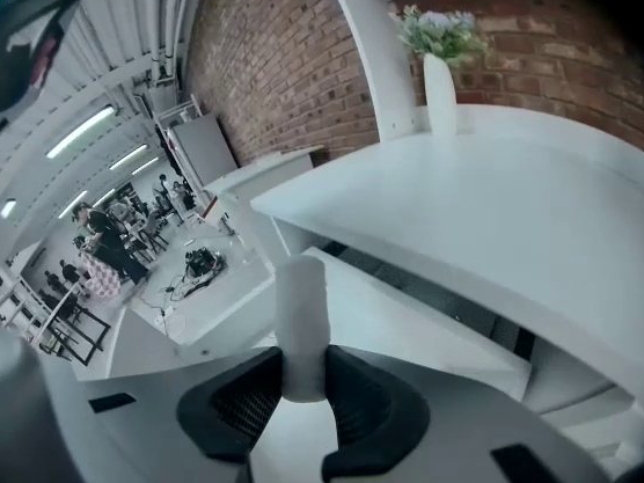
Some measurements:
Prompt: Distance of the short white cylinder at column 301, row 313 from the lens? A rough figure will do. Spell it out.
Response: ten centimetres

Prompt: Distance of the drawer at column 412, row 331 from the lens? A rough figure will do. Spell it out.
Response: eighteen centimetres

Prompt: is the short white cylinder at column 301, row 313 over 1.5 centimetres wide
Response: yes

